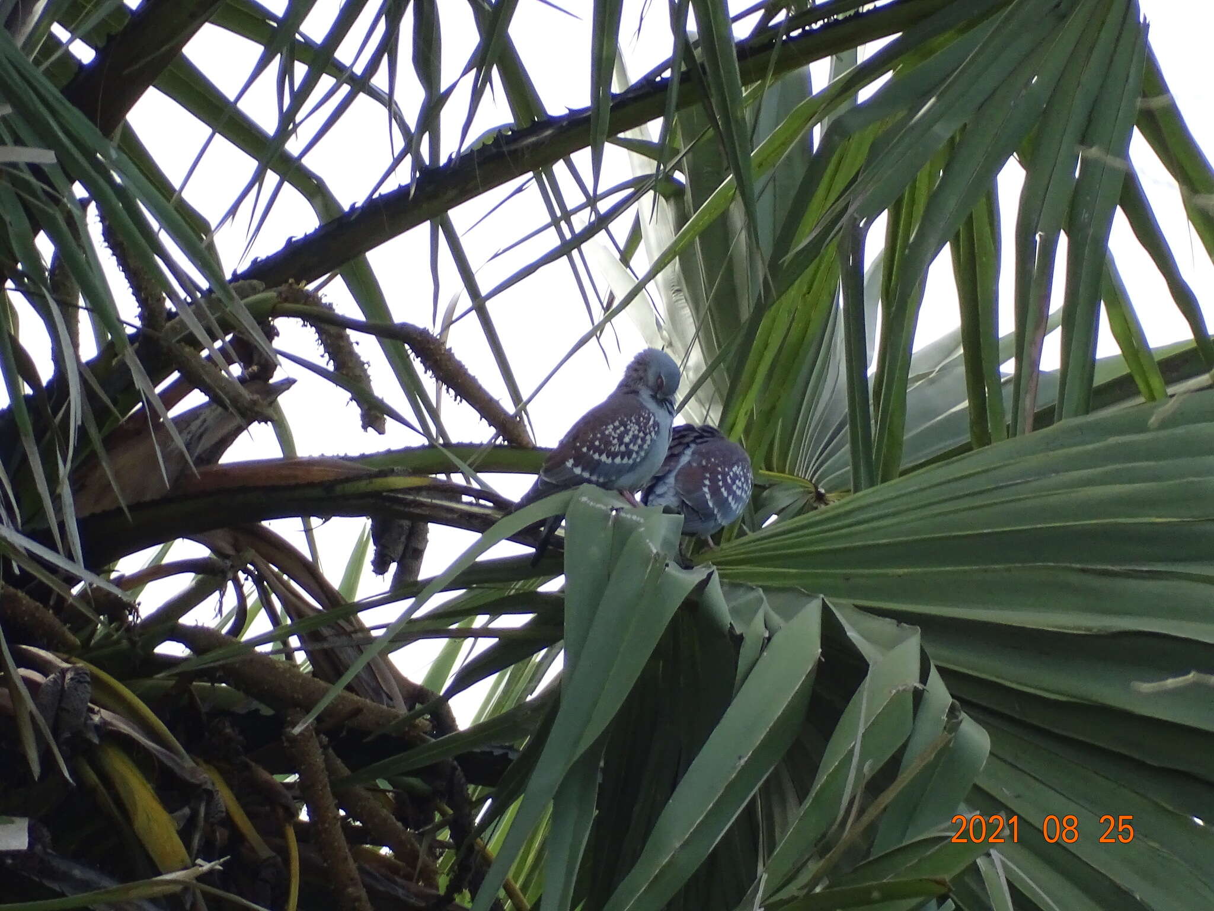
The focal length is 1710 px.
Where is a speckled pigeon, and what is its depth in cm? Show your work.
Location: (616, 435)
Edges: (538, 554), (676, 365)
Size in the image = √((676 - 538)² + (554 - 365)²) = 234 px
Real size ≈ 30.0 cm
Depth = focal length × real size / size in the image = 1710 × 30.0 / 234 = 219.2 cm
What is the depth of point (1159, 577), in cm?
134.7
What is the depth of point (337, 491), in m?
1.612
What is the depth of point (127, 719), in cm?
155.4
